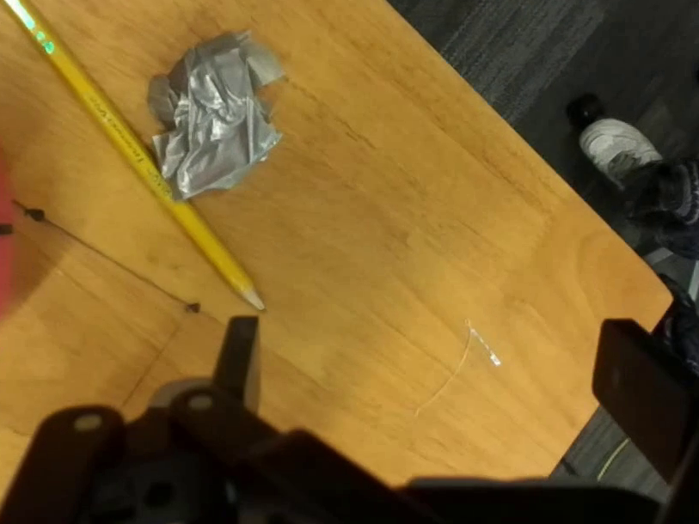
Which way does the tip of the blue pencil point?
The pencil is yellow, not blue; its tip points toward the lower right.
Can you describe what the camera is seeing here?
The camera looks down at a wooden table with a yellow pencil, a crumpled piece of silvery material, a dark knotted string and a thin pale thread on it. Part of a red object shows at the left edge, and dark gripper parts reach in from the bottom and right. Beyond the table edge there is a dark grey carpet with what looks like a shoe on it.
Distance between the spot at column 641, row 135 and the yellow pencil located at column 119, row 133 please
~133.8 centimeters
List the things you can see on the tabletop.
Pencil, crumpled silvery material, dark string, pale thread, part of a red object
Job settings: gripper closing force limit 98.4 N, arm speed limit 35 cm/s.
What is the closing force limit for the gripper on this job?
98.4 N
